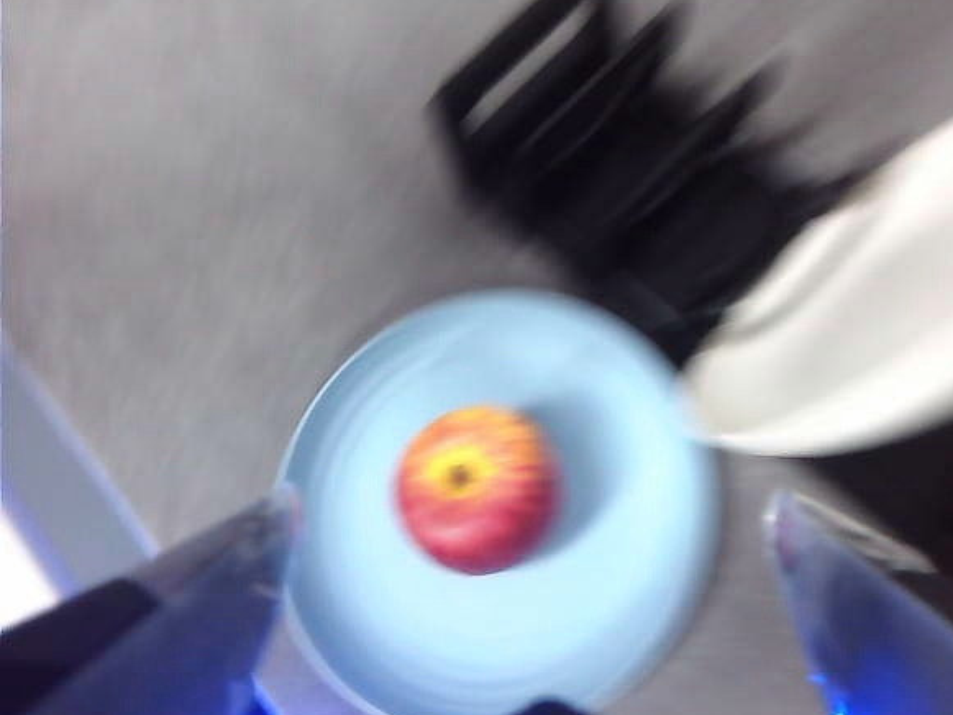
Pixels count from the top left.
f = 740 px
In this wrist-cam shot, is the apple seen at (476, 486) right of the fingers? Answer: No
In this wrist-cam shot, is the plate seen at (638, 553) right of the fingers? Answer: Yes
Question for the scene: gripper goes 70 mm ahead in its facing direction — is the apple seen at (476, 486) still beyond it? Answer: Yes
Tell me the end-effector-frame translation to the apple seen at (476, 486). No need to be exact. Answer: Left: 2 cm, down: 8 cm, forward: 14 cm
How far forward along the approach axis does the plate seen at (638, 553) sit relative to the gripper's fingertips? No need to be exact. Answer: 17 cm
